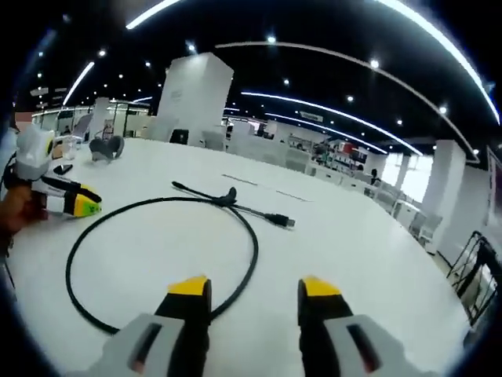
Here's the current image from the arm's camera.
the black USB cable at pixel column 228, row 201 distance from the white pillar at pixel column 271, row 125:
582 cm
